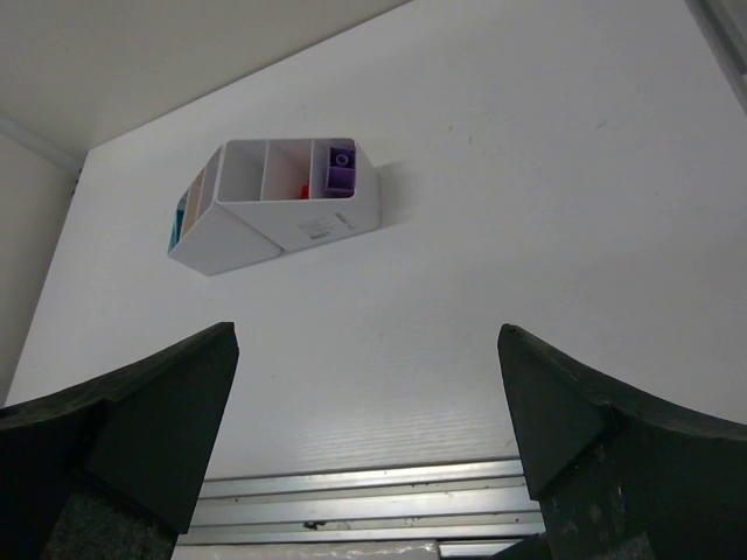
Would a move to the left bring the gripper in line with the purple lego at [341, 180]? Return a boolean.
True
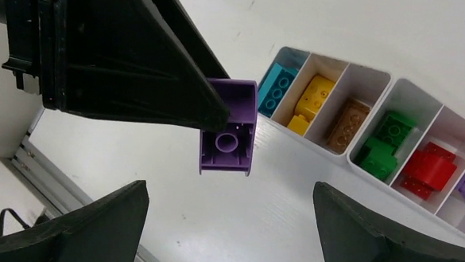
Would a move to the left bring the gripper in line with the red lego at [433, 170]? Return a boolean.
False
